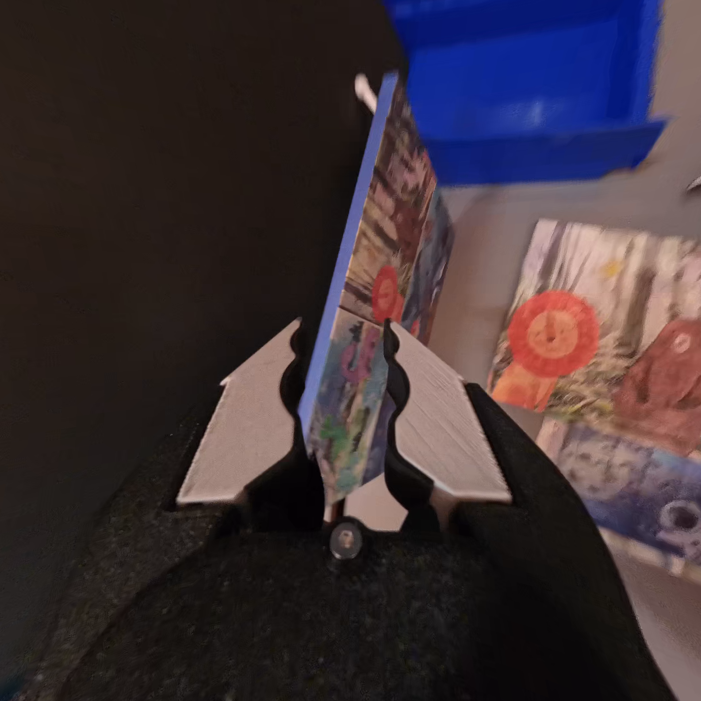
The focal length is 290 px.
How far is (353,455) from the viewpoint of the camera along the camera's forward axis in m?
0.255

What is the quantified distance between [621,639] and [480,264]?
0.376m

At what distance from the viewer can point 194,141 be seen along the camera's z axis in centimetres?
14.1

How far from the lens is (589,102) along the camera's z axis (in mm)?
342

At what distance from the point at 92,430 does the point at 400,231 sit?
0.232 m

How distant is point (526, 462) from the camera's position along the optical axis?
0.229ft

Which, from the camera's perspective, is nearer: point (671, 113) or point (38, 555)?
point (38, 555)

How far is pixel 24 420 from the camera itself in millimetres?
117

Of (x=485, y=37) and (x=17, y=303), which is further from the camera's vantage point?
(x=485, y=37)

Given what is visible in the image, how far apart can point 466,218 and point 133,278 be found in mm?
369

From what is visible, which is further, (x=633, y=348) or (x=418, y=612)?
(x=633, y=348)

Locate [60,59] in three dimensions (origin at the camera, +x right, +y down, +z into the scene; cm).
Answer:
(-10.3, -10.3, 10.4)

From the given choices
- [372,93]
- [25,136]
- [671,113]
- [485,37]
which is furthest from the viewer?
[485,37]

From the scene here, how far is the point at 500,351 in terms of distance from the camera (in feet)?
1.160

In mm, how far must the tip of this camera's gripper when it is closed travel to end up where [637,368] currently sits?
352

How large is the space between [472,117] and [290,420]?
46.5cm

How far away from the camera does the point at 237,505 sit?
0.203 feet

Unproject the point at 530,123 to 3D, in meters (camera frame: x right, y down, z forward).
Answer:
(0.218, -0.275, 0.357)

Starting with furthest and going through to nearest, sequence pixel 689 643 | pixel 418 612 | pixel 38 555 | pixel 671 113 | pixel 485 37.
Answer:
pixel 485 37, pixel 671 113, pixel 689 643, pixel 38 555, pixel 418 612

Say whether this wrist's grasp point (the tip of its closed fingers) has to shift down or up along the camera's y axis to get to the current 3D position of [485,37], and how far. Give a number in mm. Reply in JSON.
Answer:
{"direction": "up", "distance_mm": 381}

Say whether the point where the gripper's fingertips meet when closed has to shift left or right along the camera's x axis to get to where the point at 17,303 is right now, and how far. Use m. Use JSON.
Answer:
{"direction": "left", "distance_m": 0.123}

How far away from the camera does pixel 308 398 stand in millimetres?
189

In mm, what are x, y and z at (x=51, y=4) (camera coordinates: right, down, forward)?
(-102, -118, 100)

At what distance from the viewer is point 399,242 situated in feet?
0.788

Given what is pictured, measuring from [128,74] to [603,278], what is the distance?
43.0 centimetres

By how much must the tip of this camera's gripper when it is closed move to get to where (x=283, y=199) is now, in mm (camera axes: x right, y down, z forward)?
(-42, -80, 32)

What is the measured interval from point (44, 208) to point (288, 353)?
105mm
